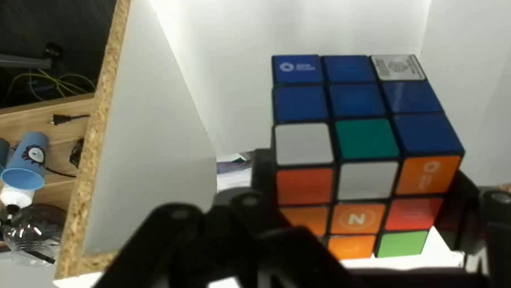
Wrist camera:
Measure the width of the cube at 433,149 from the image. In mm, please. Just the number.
19

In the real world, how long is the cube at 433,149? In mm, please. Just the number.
28

